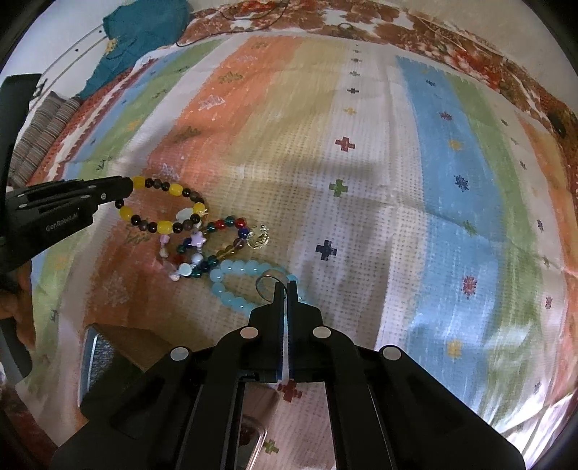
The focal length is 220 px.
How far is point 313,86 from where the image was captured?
25.3cm

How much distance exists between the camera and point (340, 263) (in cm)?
16.9

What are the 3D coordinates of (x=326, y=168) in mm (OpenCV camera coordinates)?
(35, -64, 199)

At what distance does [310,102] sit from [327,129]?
0.193 feet

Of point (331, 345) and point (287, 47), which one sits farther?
point (287, 47)

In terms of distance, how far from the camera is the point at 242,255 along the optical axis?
0.181 m

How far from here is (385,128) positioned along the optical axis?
0.216 m

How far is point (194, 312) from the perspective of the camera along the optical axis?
16.8 centimetres

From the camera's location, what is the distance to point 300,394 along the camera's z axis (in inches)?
5.36

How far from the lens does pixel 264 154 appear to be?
0.696 feet

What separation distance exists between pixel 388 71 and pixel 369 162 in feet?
0.781

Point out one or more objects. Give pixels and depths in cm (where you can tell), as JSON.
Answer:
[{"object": "wooden box", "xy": [119, 356]}, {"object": "gold charm", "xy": [258, 237], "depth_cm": 18.4}, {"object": "light blue bracelet", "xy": [231, 286]}, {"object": "multicoloured bracelet", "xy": [217, 237]}, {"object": "folded striped fabric", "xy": [40, 136]}]

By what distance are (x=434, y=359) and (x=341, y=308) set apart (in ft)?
0.317

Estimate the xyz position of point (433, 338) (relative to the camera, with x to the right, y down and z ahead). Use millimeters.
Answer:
(120, 84, 141)

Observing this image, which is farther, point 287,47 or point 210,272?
point 287,47

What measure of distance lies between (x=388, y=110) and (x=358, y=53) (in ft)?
0.650

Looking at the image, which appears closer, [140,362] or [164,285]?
[140,362]

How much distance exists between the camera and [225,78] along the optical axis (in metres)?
0.281
